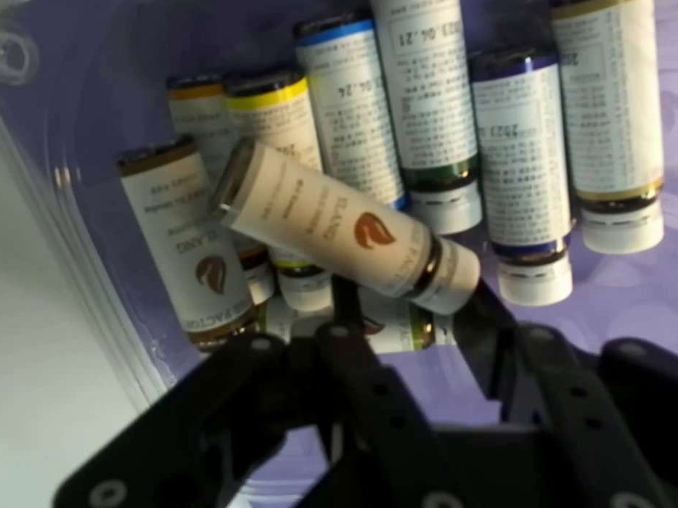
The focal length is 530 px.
Q: Tell me how far into the scene the small white-labelled bottle at (515, 71) sits, measured from the camera. Give it in cm. No need to be exact. Answer in a sentence.
A: The small white-labelled bottle at (515, 71) appears at a camera distance of 14 centimetres.
Q: Along its longest axis, how long is the small white-labelled bottle at (515, 71) in cm? No need to be exact. Answer in a sentence.
A: The span of the small white-labelled bottle at (515, 71) along its longest direction is 8 centimetres.
